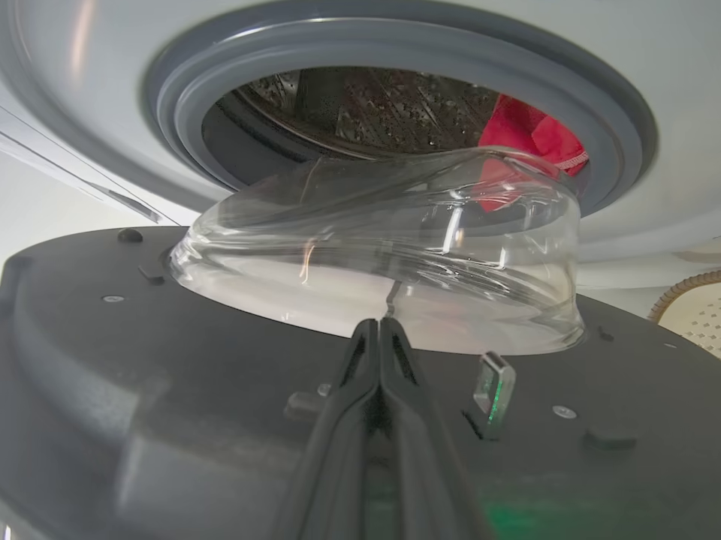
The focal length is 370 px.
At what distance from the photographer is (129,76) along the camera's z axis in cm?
19.1

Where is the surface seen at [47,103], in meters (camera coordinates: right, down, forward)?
(-0.178, -0.095, 0.212)

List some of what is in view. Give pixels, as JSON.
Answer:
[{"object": "clothes", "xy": [526, 132]}, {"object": "drum", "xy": [352, 104]}, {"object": "part-open washing machine door", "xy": [112, 391]}]

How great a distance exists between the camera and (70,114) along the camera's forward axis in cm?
22.6

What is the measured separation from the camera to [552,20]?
0.122m

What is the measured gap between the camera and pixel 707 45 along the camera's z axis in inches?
4.78

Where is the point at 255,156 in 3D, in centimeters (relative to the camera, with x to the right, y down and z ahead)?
(-8.3, -9.0, 30.1)

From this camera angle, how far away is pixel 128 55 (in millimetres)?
174

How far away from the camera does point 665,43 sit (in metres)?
0.124

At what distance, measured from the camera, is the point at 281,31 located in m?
0.147

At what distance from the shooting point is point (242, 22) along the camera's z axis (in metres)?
0.148
